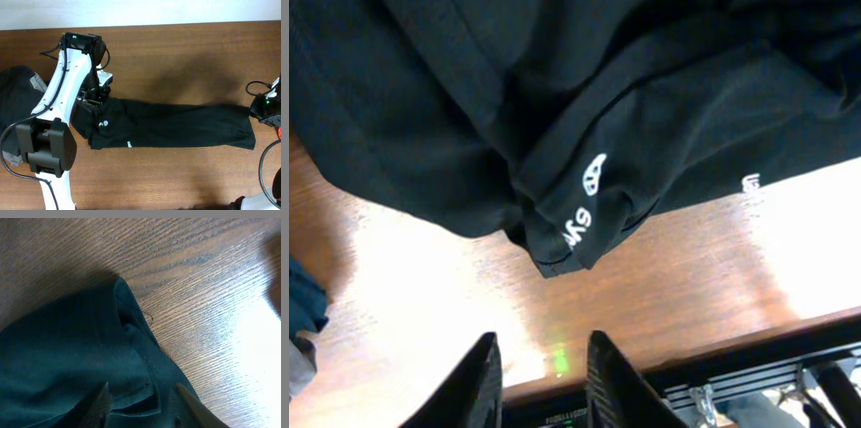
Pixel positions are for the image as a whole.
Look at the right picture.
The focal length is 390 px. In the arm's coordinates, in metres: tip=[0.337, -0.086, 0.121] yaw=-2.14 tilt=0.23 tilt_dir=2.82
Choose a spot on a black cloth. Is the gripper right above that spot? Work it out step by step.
Black cloth: at (523, 107)
Where the gripper would land: (535, 174)
Offset right in the image ≈ -0.005 m
Offset up in the image ≈ 0.023 m
Image right, in the arm's axes = (cos(yaw), sin(yaw)) = (cos(-2.14), sin(-2.14)) = (-0.539, -0.842)
Image up, in the arm's axes = (-sin(yaw), cos(yaw)) = (0.842, -0.539)
Move = offset right × image right + offset up × image up = -0.005 × (-0.539, -0.842) + 0.023 × (0.842, -0.539) = (0.022, -0.008) m
New position = tip + move = (0.337, -0.086) + (0.022, -0.008) = (0.359, -0.094) m
Length of the move = √(0.022² + (-0.008)²) = 0.023 m
Lined up (within 0.02 m)? 0.023 ≥ 0.02, so no
